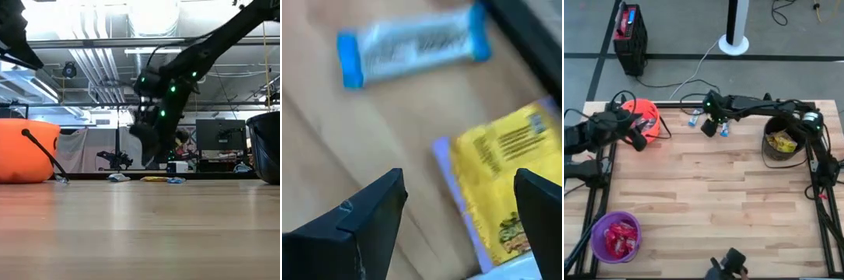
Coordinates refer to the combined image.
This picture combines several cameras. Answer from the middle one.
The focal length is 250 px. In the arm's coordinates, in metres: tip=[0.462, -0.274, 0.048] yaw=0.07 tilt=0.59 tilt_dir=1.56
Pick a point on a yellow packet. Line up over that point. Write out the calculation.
Yellow packet: pixel (494, 186)
Where the gripper would land: (455, 184)
Offset right in the picture ≈ 0.022 m
Offset up in the picture ≈ -0.002 m
Picture right, in the arm's axes = (cos(yaw), sin(yaw)) = (cos(0.07), sin(0.07)) = (0.998, 0.070)
Picture up, in the arm's axes = (-sin(yaw), cos(yaw)) = (-0.070, 0.998)
Move = offset right × picture right + offset up × picture up = 0.022 × (0.998, 0.070) + (-0.002) × (-0.070, 0.998) = (0.022, 0.000) m
Goal = tip + move = (0.462, -0.274) + (0.022, 0.000) = (0.484, -0.274) m
Distance to move = √(0.022² + 0.000²) = 0.022 m
Lined up to begin with (within 0.02 m)? 0.022 ≥ 0.02, so no
